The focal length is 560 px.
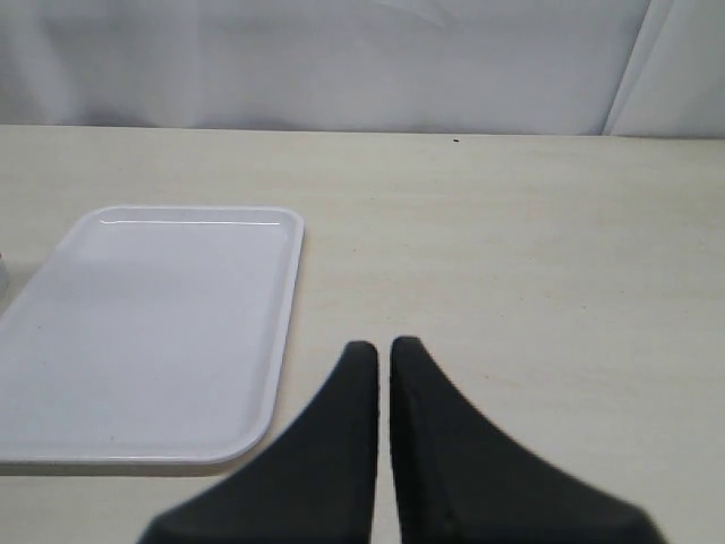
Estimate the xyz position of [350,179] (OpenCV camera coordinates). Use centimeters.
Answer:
(-1.1, -7.6, 58.9)

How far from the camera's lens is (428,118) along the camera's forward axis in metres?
0.679

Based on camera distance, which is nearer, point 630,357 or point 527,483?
point 527,483

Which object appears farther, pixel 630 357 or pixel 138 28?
pixel 138 28

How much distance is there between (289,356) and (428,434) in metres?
0.307

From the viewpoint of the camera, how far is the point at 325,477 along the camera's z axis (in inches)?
2.56

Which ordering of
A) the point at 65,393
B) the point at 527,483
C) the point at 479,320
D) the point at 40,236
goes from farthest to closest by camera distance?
the point at 40,236
the point at 479,320
the point at 65,393
the point at 527,483

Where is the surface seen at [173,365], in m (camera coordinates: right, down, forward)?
(-0.124, 0.075, 0.370)

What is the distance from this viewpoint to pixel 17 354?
37.5 centimetres

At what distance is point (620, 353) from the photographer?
0.384 meters

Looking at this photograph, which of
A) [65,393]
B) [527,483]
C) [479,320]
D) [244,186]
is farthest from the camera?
[244,186]

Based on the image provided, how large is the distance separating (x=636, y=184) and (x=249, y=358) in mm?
441

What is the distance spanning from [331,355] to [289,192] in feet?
0.768

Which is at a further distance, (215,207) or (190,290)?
(215,207)

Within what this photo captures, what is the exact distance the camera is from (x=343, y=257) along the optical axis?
471 millimetres

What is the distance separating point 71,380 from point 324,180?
312 millimetres

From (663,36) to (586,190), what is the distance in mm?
191

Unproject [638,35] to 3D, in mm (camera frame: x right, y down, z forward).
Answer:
(296, -231, 603)

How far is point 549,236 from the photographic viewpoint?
50.1cm

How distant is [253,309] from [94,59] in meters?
0.428

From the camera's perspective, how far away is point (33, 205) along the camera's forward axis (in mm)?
532

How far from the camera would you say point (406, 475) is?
93 mm

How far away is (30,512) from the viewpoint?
0.288 m
